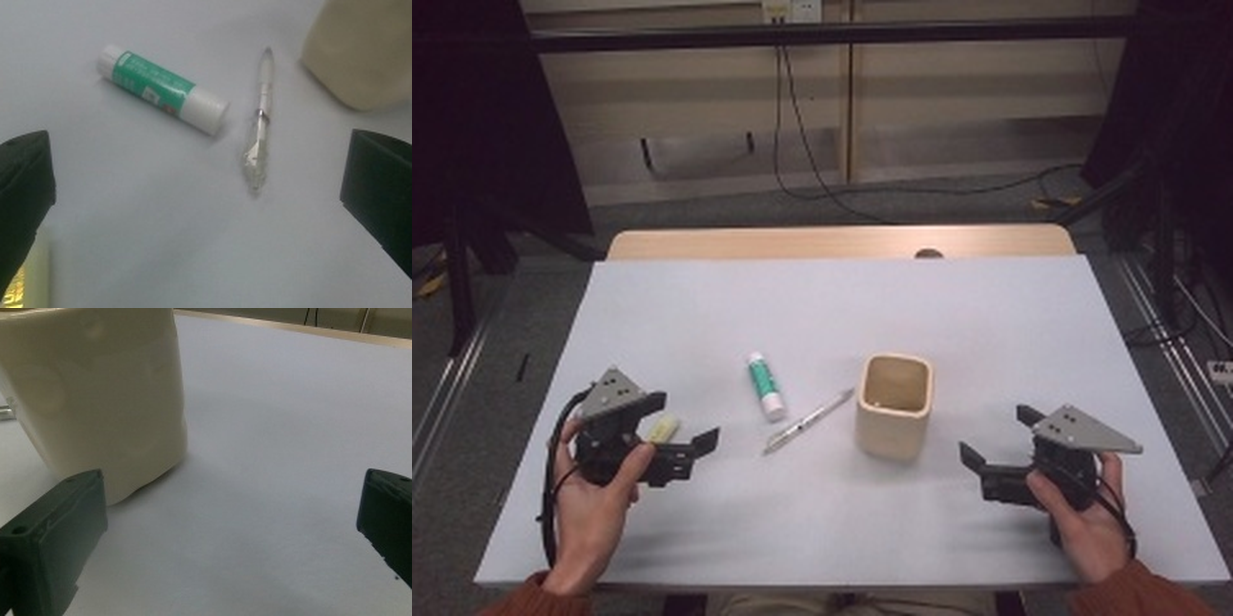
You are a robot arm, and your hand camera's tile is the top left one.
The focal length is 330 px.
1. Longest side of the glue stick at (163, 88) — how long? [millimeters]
approx. 97 mm
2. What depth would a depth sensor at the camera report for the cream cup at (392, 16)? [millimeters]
approx. 204 mm
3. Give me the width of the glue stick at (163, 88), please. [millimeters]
approx. 25 mm
